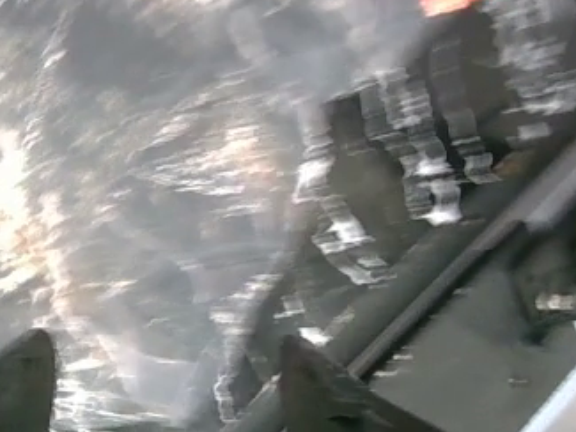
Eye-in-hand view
How far is point column 282, row 41 from where the picture was taken? A rough figure will do. I'd say 13 inches.
How far is point column 445, row 112 from where the picture was taken? A rough figure will do. I'd say 16 inches.
How far is point column 96, row 246 from where the picture was taken? A rough figure will do. I'd say 11 inches.
How far is point column 38, row 420 from where the picture was taken? A rough figure will do. I'd say 5 inches.
How far is point column 238, row 87 from where the picture was taken? A rough figure will do. I'd say 13 inches.
How far is point column 43, row 192 from where the picture was taken? A rough figure will do. I'd say 11 inches.
What's the depth of point column 133, row 298 in this frame? A rough figure will do. I'd say 12 inches.
Say how far point column 43, row 192 is from point column 282, row 41. A rough figure will do. Straight line: 5 inches.
